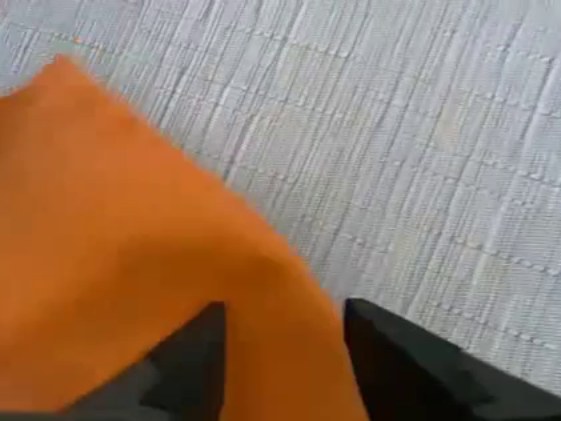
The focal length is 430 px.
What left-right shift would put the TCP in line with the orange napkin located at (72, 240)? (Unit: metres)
left 0.072

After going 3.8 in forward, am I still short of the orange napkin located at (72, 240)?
nope

